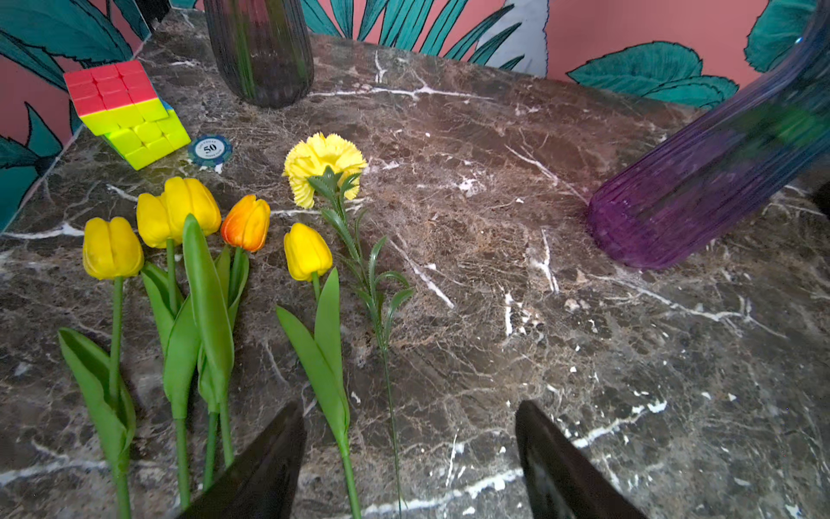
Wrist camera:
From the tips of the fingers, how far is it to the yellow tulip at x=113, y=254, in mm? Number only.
243
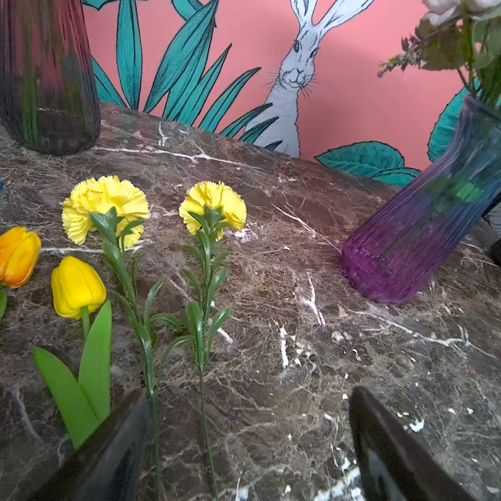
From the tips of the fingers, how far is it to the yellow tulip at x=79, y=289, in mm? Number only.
167
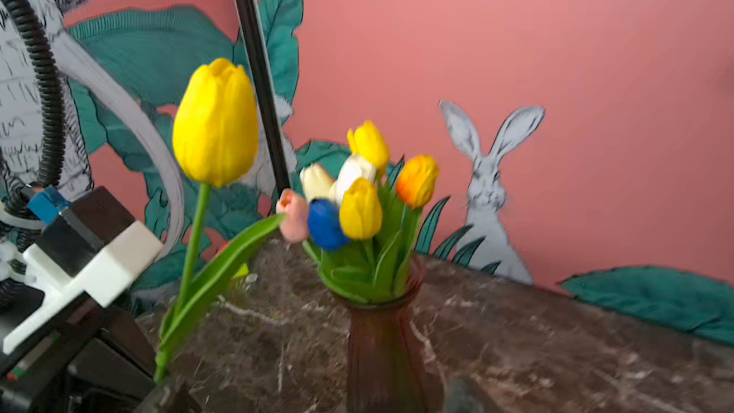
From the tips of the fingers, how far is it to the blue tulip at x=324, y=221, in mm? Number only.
207
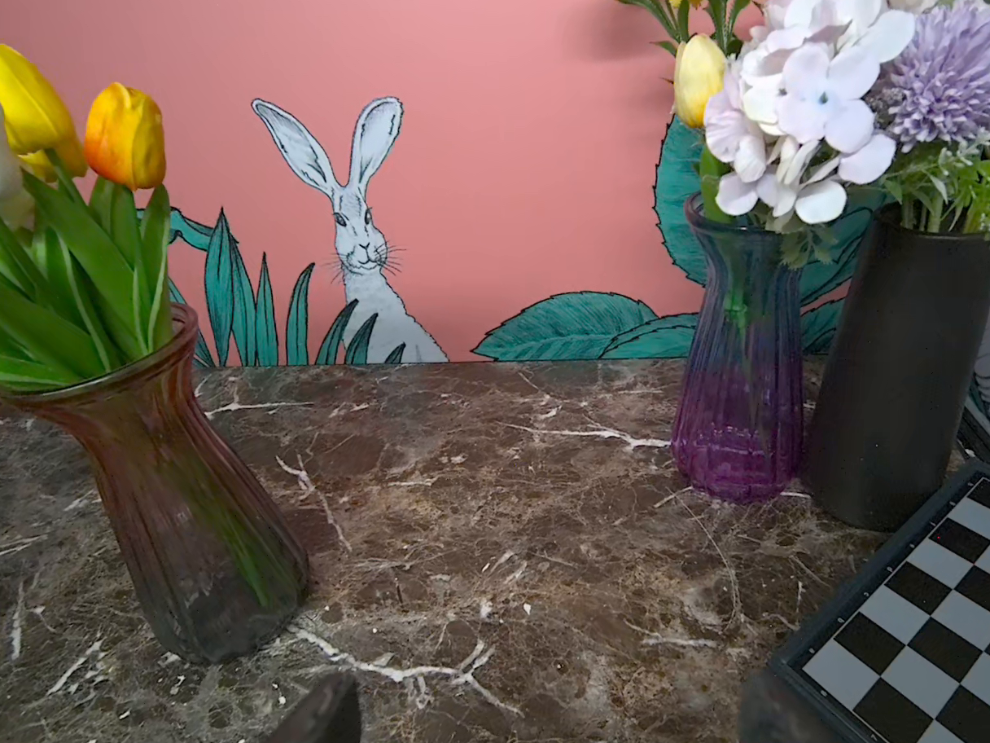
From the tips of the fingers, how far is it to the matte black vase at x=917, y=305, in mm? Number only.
348
